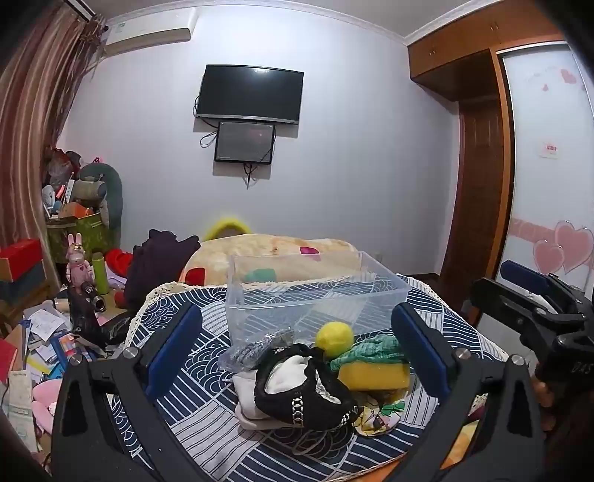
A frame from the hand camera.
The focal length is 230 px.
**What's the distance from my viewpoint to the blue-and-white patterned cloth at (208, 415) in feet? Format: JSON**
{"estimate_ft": 0.5}

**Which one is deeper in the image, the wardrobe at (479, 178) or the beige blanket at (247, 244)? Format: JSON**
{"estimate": "wardrobe"}

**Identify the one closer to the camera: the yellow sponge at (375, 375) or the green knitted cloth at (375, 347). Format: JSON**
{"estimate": "yellow sponge"}

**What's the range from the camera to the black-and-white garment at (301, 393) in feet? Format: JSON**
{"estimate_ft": 0.4}

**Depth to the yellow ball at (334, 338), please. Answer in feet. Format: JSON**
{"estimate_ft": 0.8}

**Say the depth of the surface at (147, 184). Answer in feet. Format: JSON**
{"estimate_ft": 4.5}

